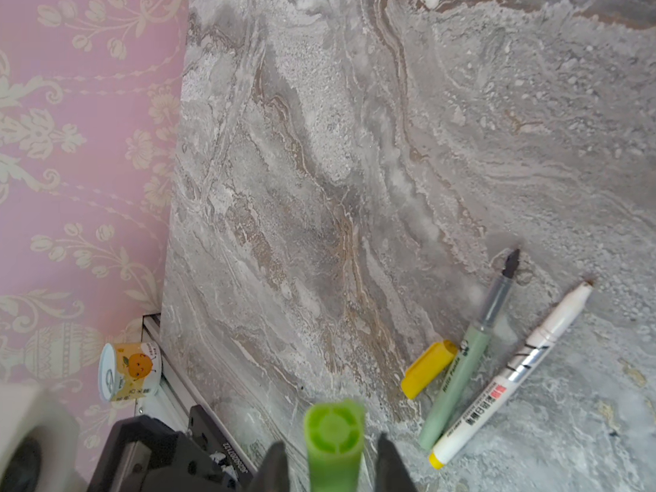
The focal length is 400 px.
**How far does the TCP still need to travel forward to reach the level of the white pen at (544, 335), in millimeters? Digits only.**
82

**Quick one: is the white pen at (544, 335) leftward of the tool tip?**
no

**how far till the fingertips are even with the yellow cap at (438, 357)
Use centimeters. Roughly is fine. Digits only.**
11

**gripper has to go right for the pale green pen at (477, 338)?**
yes

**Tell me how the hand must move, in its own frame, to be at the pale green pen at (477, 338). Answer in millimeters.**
79 right, then 49 down, then 100 forward

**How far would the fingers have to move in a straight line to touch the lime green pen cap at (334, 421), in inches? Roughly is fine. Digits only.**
1

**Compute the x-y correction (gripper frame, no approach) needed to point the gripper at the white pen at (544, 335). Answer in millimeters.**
101 right, then 33 down

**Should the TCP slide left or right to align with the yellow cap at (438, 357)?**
right

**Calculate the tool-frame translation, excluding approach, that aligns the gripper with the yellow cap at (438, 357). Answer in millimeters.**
64 right, then 70 down

